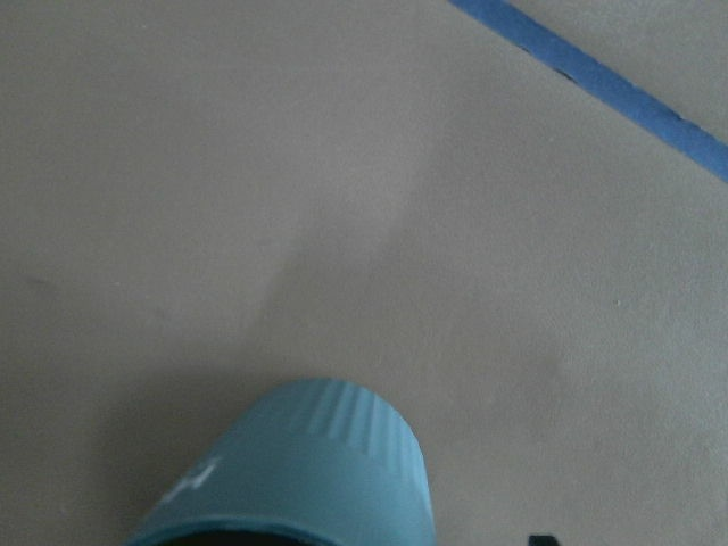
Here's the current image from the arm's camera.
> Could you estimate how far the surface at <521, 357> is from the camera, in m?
The range from the camera to the surface at <521, 357> is 0.190 m.
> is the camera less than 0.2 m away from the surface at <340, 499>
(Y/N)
Y.
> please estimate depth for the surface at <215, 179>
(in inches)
Measured from the camera, the surface at <215, 179> is 7.5 in away.
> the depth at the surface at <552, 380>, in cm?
The surface at <552, 380> lies at roughly 19.0 cm from the camera.
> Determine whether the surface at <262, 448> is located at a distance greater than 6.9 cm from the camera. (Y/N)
Y.
